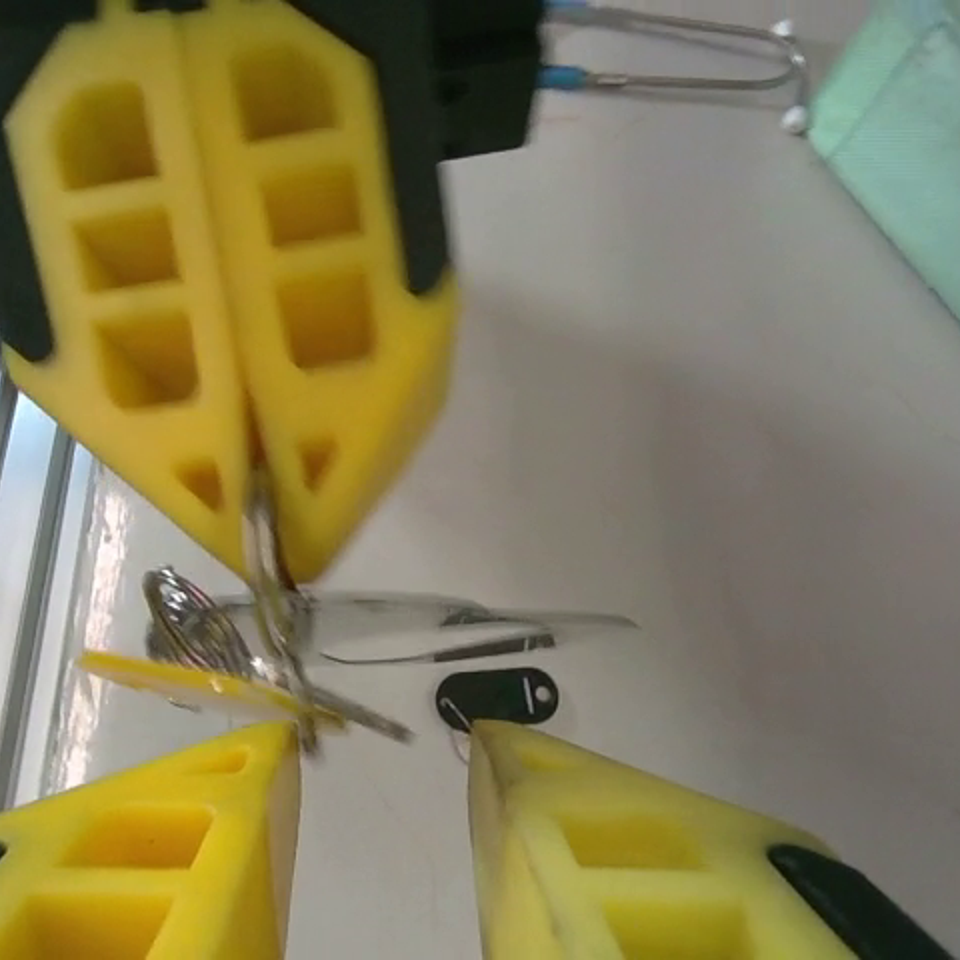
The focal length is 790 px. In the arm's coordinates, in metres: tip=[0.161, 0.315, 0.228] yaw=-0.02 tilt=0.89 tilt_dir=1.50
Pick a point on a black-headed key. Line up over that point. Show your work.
Black-headed key: pixel (497, 701)
Where the gripper would land: (347, 811)
Gap right in the picture ~ 0.056 m
Gap up in the picture ~ 0.040 m
Picture right, in the arm's axes = (cos(yaw), sin(yaw)) = (cos(-0.02), sin(-0.02)) = (1.000, -0.020)
Picture up, in the arm's axes = (-sin(yaw), cos(yaw)) = (0.020, 1.000)
Move = gap right * picture right + gap up * picture up = 0.056 * (1.000, -0.020) + 0.040 * (0.020, 1.000) = (0.057, 0.039) m
Goal = tip + move = (0.161, 0.315) + (0.057, 0.039) = (0.218, 0.354) m
Length of the move = sqrt(0.057**2 + 0.039**2) = 0.069 m
Already lined up (within 0.02 m)? 0.069 >= 0.02, so no
